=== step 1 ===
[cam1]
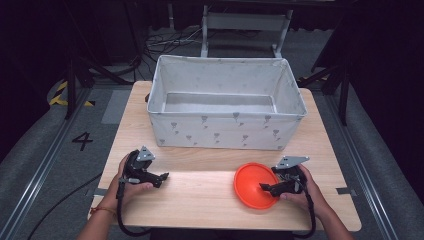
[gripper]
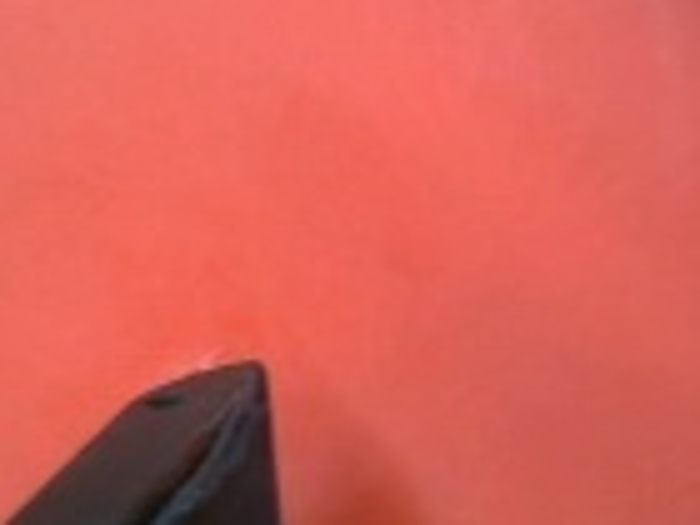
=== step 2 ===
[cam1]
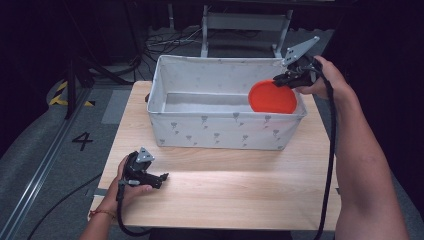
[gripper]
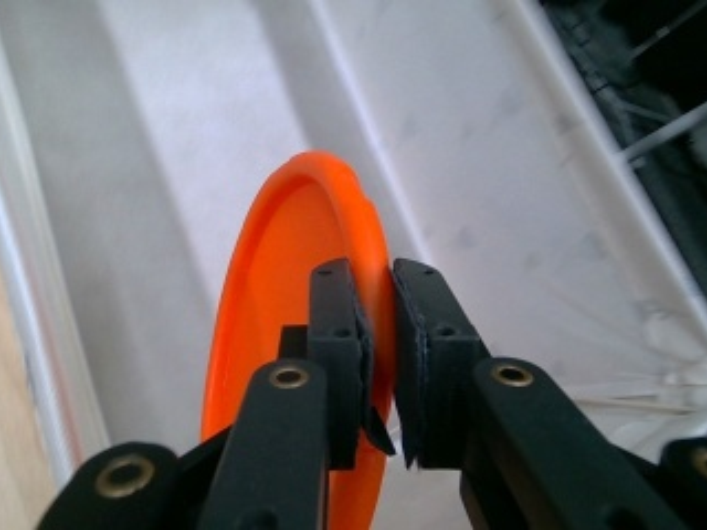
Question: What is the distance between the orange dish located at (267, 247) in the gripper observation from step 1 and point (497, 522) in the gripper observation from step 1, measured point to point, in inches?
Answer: 1.4 inches.

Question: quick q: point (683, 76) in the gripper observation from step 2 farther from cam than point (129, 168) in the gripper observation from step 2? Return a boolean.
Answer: True

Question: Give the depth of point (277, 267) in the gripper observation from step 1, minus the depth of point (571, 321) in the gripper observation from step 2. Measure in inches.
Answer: -7.9 inches.

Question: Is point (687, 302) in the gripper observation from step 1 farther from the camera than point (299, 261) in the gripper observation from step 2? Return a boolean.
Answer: False

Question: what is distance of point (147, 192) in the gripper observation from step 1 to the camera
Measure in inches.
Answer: 4.6 inches.

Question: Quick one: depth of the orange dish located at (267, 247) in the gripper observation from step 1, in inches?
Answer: 4.3 inches.

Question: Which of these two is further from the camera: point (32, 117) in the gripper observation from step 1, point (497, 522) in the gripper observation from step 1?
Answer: Point (32, 117) in the gripper observation from step 1.

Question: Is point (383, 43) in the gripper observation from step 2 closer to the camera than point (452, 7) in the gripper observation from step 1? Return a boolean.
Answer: False

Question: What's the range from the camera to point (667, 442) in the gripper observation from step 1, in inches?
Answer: 3.6 inches.

